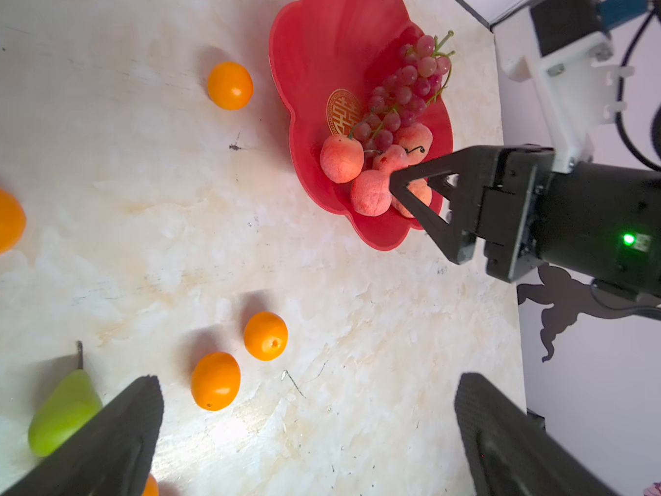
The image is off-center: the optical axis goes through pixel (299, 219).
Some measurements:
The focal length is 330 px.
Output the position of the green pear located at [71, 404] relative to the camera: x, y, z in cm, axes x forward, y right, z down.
(16.4, -11.8, 9.2)
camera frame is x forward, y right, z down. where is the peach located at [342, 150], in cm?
(28.8, 3.2, -4.8)
